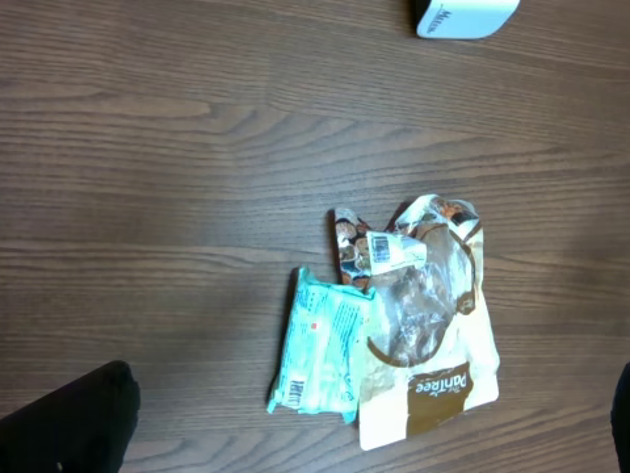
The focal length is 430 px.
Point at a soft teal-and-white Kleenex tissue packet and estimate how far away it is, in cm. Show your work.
Location: (319, 376)
Endpoints: (311, 413), (340, 285)
Span in pixels = sqrt((340 - 311)^2 + (413 - 285)^2) = 131 px
True span ≈ 11.4 cm
Distance from the camera = focal length * true span / span in pixels = 430 * 11.4 / 131 = 37.4 cm
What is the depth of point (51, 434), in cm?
6.9
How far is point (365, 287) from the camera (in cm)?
37.5
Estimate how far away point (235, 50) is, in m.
0.37
